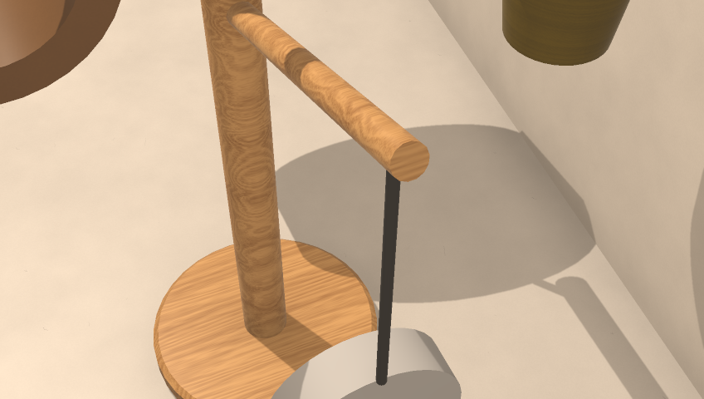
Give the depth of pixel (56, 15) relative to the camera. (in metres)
0.328 m
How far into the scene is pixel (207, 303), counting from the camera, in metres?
0.506 m
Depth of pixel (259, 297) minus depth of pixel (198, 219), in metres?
-0.102 m
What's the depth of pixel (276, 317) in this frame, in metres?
0.482 m
